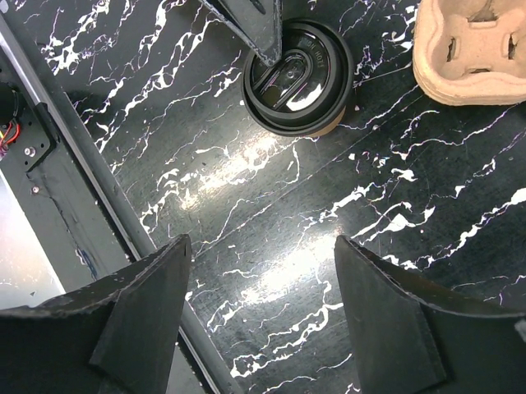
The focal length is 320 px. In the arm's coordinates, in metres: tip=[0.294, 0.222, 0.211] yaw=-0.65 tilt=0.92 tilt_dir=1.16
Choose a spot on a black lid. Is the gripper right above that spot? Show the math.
Black lid: pixel (297, 96)
Spot straight below the gripper: (321, 221)
Offset right in the picture ≈ -0.002 m
Offset up in the picture ≈ 0.098 m
Picture right, in the arm's axes = (cos(yaw), sin(yaw)) = (cos(-0.65), sin(-0.65)) = (0.796, -0.605)
Picture up, in the arm's axes = (-sin(yaw), cos(yaw)) = (0.605, 0.796)
Move = offset right × picture right + offset up × picture up = -0.002 × (0.796, -0.605) + 0.098 × (0.605, 0.796) = (0.058, 0.079) m
Goal = tip + move = (0.294, 0.222) + (0.058, 0.079) = (0.352, 0.301) m
Length of the move = √(0.058² + 0.079²) = 0.098 m
Lined up (within 0.02 m)? 0.098 ≥ 0.02, so no
